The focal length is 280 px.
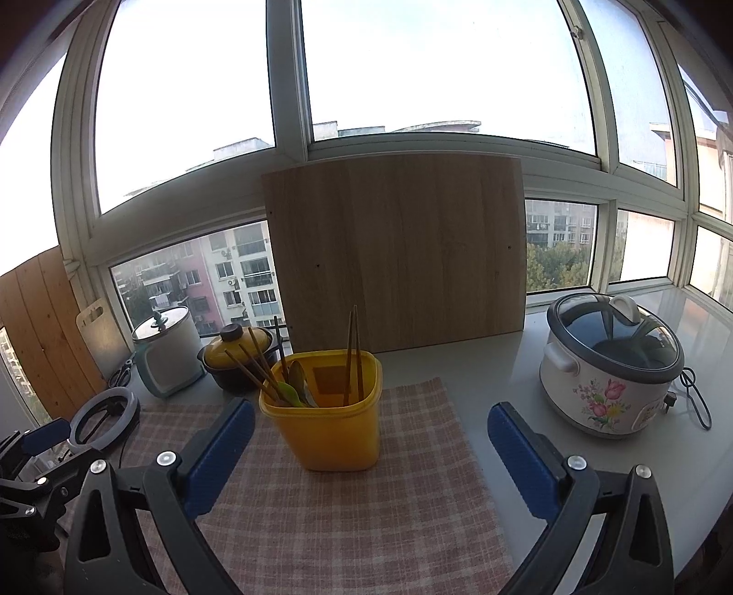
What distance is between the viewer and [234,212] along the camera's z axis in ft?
1.74

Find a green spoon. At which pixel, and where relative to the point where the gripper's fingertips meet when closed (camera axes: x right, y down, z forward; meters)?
(288, 392), offset (-0.107, 0.061, 0.221)

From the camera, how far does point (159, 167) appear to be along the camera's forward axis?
1.585 feet

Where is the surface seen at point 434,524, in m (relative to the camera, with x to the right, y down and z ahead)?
(0.080, 0.250, 0.268)

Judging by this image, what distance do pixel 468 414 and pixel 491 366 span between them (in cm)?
14.8

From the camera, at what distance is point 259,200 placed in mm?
522

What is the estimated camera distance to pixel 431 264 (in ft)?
1.86

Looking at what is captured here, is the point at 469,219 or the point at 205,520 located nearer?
the point at 205,520

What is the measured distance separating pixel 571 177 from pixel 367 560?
89.3 cm

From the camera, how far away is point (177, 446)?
39.4 centimetres

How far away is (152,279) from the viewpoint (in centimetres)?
64.3

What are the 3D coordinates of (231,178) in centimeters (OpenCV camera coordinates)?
(-29.5, -30.0, 50.0)

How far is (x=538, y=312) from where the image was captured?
2.292 feet

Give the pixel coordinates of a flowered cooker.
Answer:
[609, 371]

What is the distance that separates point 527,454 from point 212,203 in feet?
2.18

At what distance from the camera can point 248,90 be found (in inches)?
17.31

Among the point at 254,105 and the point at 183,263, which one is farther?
the point at 183,263

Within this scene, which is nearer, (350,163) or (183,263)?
(350,163)

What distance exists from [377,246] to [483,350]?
12.62 inches
